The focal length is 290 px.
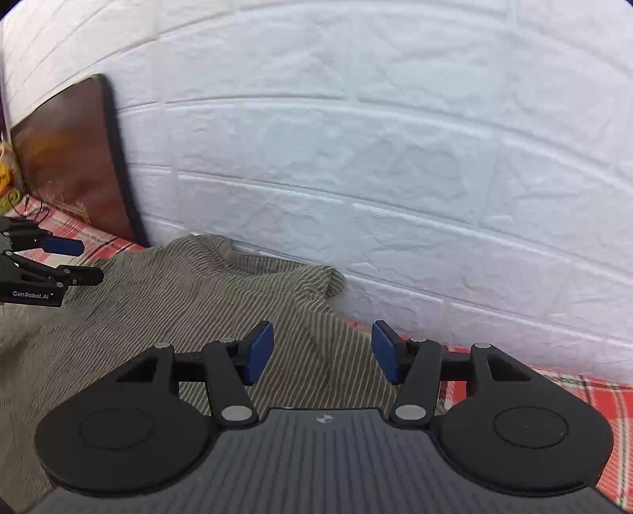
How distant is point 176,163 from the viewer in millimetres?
279

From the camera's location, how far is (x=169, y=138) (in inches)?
10.38

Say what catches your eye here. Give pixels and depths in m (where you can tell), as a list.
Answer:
- headboard [67, 158]
- white brick-pattern wall [395, 158]: 0.196 m

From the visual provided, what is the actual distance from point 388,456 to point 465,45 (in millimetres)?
202

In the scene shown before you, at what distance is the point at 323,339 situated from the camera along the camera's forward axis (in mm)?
201

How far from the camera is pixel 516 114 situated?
5.63 inches

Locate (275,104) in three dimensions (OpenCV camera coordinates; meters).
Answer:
(-0.037, -0.118, 0.205)

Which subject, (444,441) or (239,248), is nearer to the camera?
(444,441)

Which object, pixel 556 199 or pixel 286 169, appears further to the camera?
pixel 286 169

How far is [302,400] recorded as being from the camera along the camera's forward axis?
0.176 m

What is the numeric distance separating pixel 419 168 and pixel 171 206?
280 millimetres

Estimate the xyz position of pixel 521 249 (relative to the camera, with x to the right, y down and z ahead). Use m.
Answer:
(0.150, -0.006, 0.192)

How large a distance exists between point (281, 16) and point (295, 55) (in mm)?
35

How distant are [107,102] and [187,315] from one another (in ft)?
0.917

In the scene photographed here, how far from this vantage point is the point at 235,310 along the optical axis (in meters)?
0.236

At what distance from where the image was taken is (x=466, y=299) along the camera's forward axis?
23.7 cm

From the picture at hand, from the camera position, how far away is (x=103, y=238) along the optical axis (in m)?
0.369

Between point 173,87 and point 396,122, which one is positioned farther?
point 173,87
